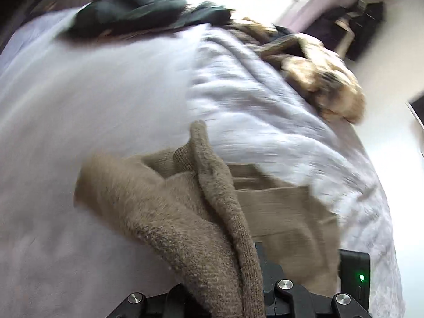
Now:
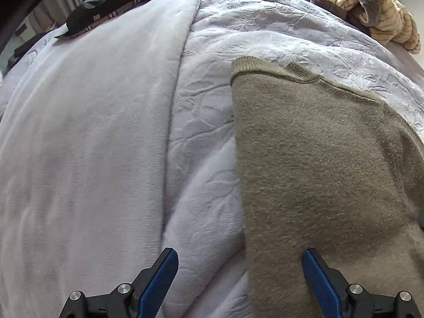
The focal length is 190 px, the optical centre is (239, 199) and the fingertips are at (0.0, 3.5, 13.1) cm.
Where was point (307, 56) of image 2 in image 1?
[273, 148]
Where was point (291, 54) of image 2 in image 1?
[262, 145]
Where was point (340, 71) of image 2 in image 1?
[293, 160]
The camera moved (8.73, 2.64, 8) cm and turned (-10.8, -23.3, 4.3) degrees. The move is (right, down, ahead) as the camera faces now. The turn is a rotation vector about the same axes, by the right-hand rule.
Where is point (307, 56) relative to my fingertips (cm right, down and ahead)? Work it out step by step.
Same point in image 1: (273, 148)
Lens distortion: too large to triangulate
Depth ≈ 18.0 cm
Right of the camera ≈ 8.8 cm
Down from the camera ≈ -18.4 cm
From the fingertips = (right, down, depth) − fingertips = (8.8, -18.4, 18.0) − (0.0, 3.5, 13.1) = (8.8, -21.9, 4.9) cm
Between the fingers? no
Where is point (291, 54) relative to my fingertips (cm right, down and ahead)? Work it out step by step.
Same point in image 1: (262, 145)
Lens distortion: too large to triangulate
Depth ≈ 17.9 cm
Right of the camera ≈ 6.6 cm
Down from the camera ≈ -18.3 cm
From the fingertips = (right, down, depth) − fingertips = (6.6, -18.3, 17.9) − (0.0, 3.5, 13.1) = (6.6, -21.8, 4.8) cm
Between the fingers? no
